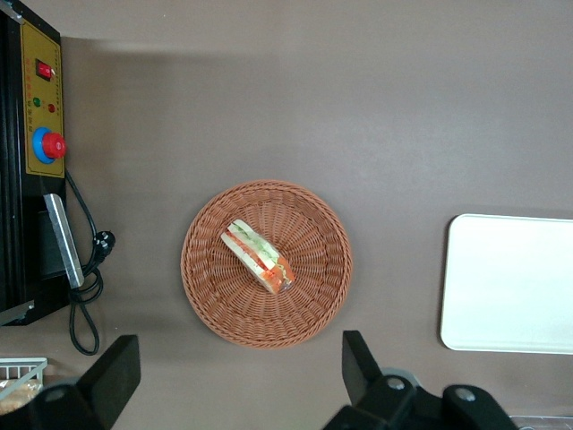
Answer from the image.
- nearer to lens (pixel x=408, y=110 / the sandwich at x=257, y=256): The sandwich at x=257, y=256.
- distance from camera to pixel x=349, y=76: 642 mm.
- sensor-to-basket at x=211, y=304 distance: 617 mm.
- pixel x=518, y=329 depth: 675 mm.
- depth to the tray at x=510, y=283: 671 mm.
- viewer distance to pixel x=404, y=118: 650 mm.
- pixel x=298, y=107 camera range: 640 mm.
